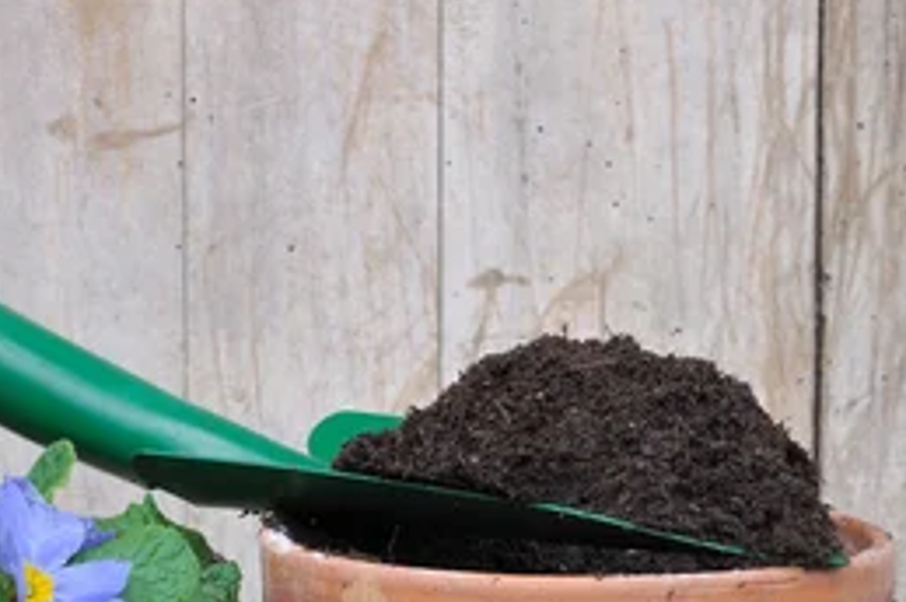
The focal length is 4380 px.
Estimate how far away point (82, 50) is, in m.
1.303
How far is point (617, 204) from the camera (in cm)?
130.7
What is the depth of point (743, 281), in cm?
130.8
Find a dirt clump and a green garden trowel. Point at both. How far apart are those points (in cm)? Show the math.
Dirt clump: at (599, 463), depth ~ 105.6 cm
Green garden trowel: at (173, 425), depth ~ 112.6 cm
Gap across the image ~ 10.1 cm
Depth gap = 112.6 - 105.6 = 7.0 cm
Straight-line distance = sqrt(gap across the image**2 + depth gap**2) = sqrt(10.1**2 + 7.0**2) = 12.3 cm
